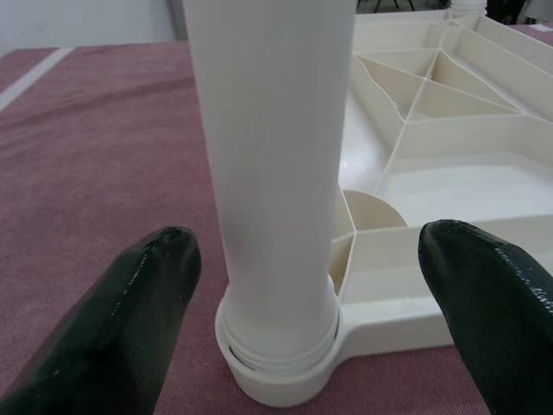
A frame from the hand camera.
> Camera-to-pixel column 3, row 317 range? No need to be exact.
20 centimeters.
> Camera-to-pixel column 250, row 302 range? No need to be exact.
12 centimeters.
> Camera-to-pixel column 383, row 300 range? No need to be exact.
17 centimeters.
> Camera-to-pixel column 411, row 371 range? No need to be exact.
16 centimeters.
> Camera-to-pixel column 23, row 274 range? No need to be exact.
22 centimeters.
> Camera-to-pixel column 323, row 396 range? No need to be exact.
15 centimeters.
